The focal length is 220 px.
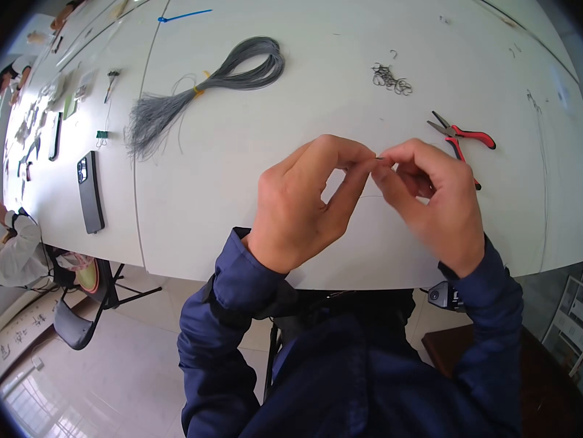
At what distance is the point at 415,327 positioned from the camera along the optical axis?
1.127 m

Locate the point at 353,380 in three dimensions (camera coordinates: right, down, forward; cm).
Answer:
(7.6, 20.1, 21.8)

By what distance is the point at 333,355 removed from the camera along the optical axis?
256 mm

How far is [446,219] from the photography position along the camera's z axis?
139 mm

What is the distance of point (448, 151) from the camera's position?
8.99 inches

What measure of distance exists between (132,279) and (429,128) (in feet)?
5.977

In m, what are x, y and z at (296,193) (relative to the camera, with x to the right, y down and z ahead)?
(0.003, -0.015, 0.131)

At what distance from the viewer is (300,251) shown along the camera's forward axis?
167mm

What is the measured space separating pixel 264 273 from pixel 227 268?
0.039m

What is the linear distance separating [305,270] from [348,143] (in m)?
0.186

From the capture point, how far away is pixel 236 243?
203 millimetres

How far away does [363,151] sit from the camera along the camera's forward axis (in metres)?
0.145

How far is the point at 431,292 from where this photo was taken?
0.724ft

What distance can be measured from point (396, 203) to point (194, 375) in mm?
303

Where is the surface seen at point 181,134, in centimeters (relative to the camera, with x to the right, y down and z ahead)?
(-15.6, -12.1, 27.3)

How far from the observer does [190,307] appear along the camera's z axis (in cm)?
24.2

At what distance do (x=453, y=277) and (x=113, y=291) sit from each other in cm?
127.5
